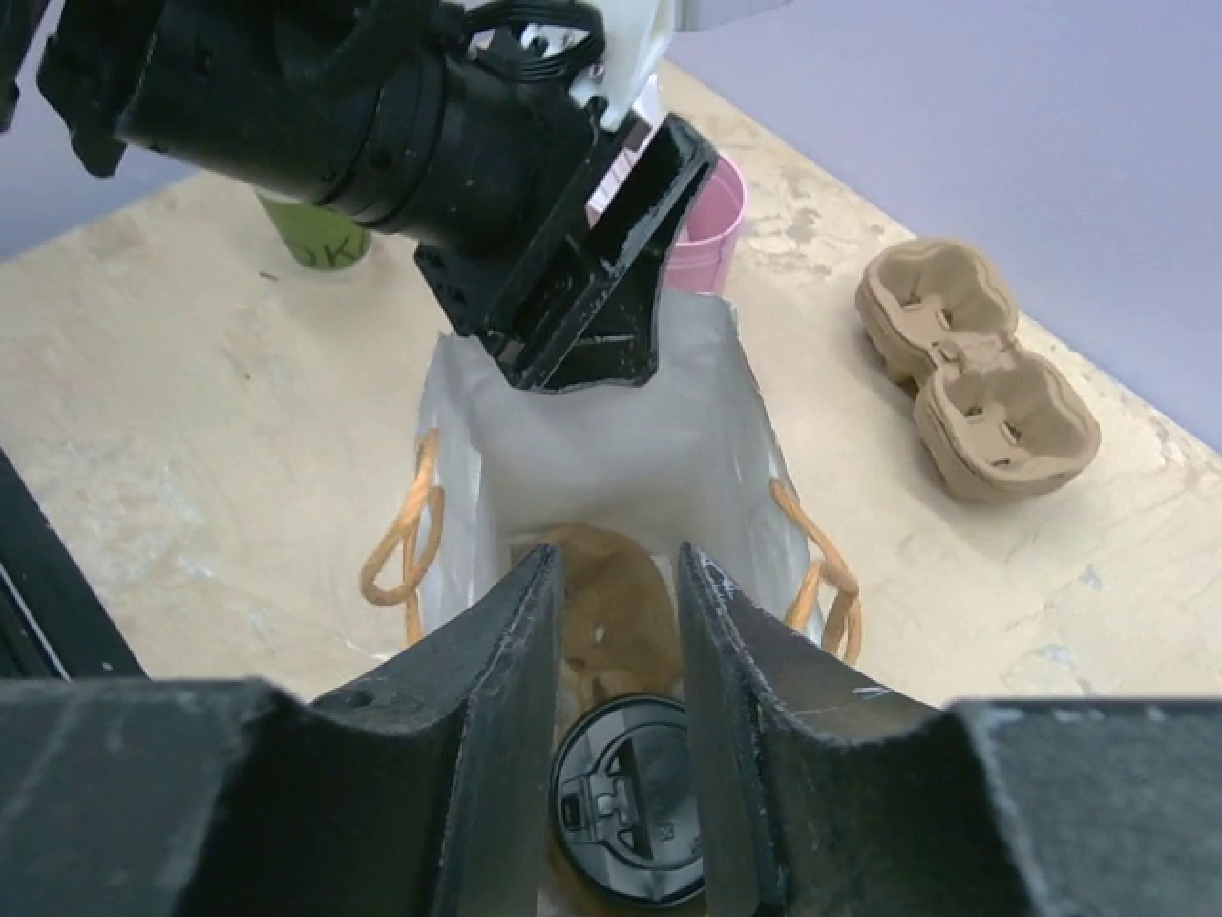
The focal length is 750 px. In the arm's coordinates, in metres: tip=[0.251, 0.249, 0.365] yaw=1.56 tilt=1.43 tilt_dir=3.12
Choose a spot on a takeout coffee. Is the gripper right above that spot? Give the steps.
Takeout coffee: pixel (629, 799)
Going straight down, the gripper lands at: (594, 760)
Offset right in the picture ≈ 0.014 m
Offset up in the picture ≈ -0.016 m
Picture right, in the arm's axes = (cos(yaw), sin(yaw)) = (cos(1.56), sin(1.56)) = (0.011, 1.000)
Picture up, in the arm's axes = (-sin(yaw), cos(yaw)) = (-1.000, 0.011)
Move = offset right × picture right + offset up × picture up = 0.014 × (0.011, 1.000) + (-0.016) × (-1.000, 0.011) = (0.016, 0.014) m
Target = tip + move = (0.251, 0.249) + (0.016, 0.014) = (0.267, 0.263) m
Distance to move = √(0.016² + 0.014²) = 0.021 m
Lined up (within 0.02 m)? 0.021 ≥ 0.02, so no
